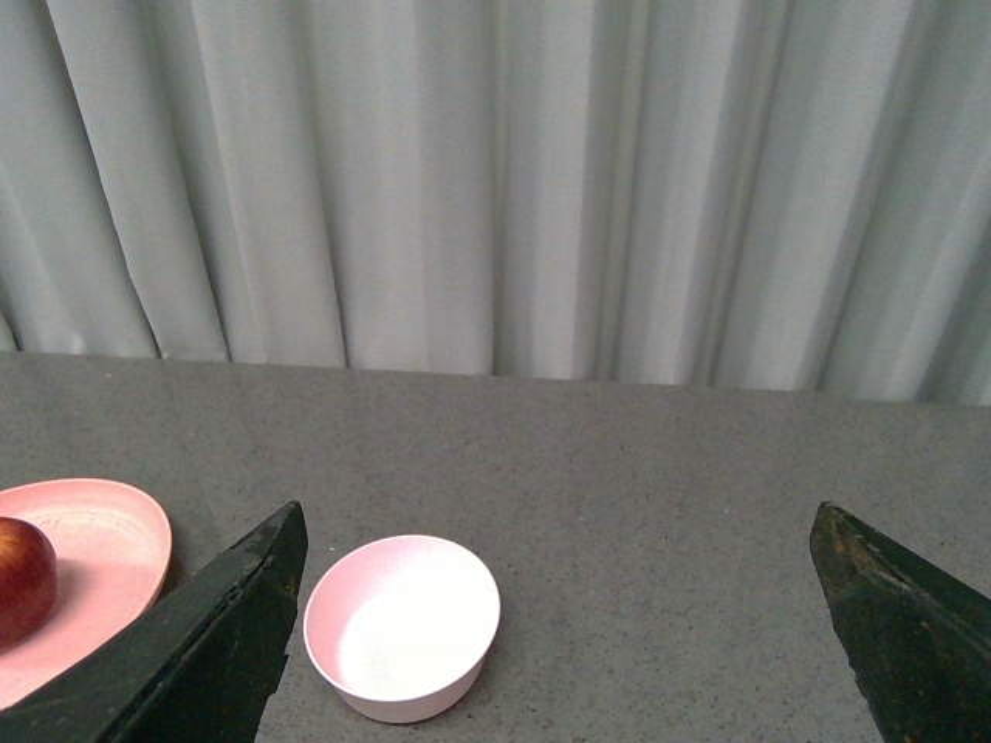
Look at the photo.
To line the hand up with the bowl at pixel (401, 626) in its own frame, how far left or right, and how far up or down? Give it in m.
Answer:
left 0.075 / down 0.296
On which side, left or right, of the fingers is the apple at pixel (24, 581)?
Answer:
left
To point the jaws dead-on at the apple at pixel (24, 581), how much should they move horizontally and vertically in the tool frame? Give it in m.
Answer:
left 0.313 / down 0.240
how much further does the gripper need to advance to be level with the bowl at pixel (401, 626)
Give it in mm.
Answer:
210
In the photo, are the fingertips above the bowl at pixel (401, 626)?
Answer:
yes
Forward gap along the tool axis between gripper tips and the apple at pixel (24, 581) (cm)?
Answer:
19.8
